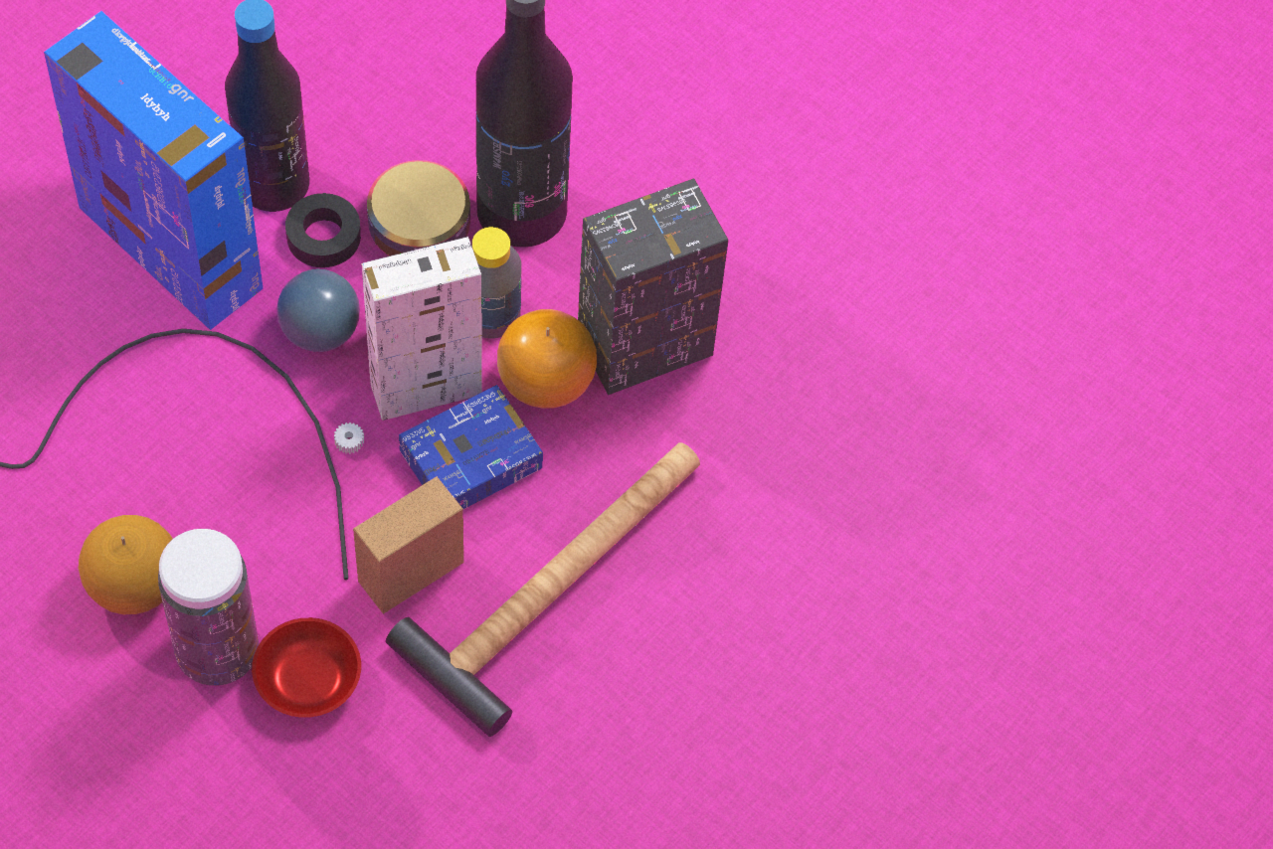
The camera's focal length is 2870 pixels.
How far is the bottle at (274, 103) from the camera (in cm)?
224.9
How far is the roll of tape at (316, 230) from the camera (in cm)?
232.7
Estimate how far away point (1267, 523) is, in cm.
229.2
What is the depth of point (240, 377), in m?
2.315
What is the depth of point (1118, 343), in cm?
236.7
